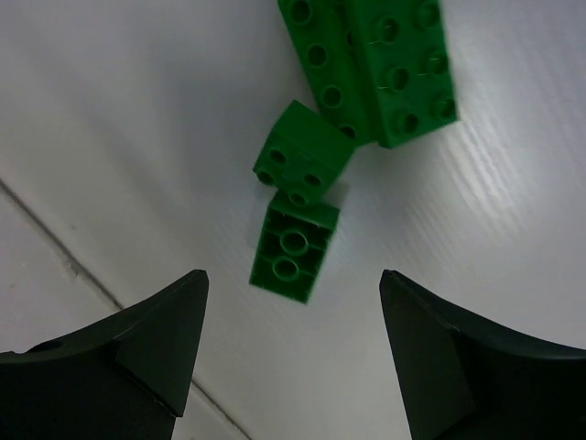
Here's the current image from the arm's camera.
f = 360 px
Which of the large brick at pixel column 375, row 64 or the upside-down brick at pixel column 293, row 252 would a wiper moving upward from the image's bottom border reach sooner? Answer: The upside-down brick.
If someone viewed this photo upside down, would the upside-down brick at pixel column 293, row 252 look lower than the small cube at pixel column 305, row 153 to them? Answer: No.
